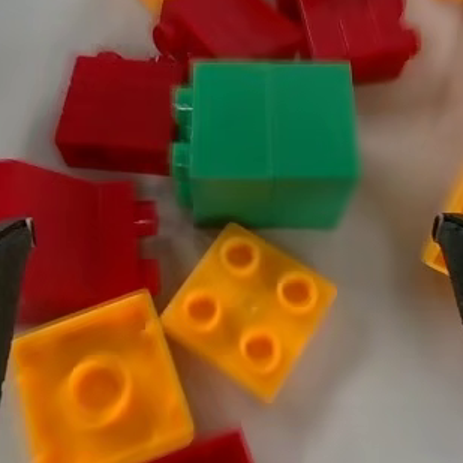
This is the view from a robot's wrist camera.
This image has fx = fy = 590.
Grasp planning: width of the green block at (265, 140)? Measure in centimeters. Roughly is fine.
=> 4 centimeters
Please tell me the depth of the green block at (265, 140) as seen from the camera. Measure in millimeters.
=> 125 millimeters
